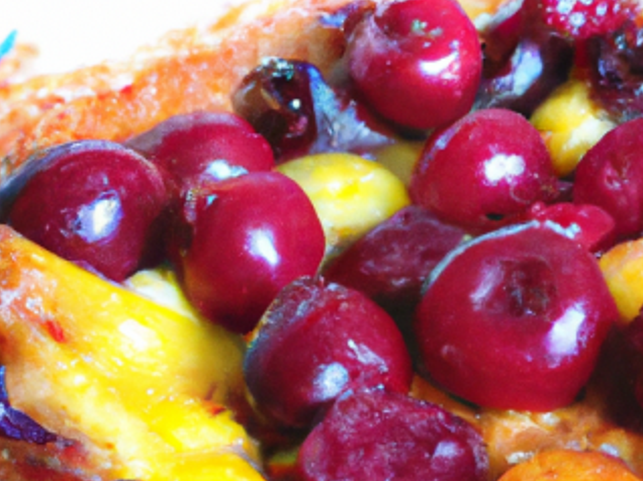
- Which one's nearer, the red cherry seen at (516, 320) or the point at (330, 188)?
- The red cherry seen at (516, 320).
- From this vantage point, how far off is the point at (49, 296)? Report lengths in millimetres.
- 240 mm.
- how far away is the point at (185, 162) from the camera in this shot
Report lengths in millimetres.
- 272 mm.
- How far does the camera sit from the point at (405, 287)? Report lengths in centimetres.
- 25.5 cm.
